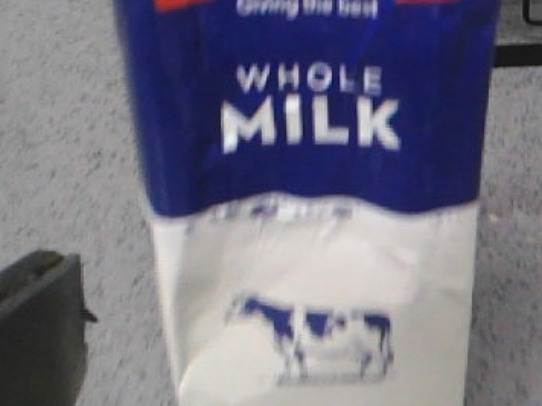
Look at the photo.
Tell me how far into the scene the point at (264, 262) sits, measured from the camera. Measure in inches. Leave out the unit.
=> 6.6
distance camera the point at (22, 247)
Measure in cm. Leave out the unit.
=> 32.6
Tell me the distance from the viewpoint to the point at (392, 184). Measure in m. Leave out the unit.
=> 0.151
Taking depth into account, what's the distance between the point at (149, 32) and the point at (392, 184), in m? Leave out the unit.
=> 0.056
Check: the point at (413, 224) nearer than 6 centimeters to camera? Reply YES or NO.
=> NO
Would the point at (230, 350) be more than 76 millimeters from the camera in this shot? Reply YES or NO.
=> YES
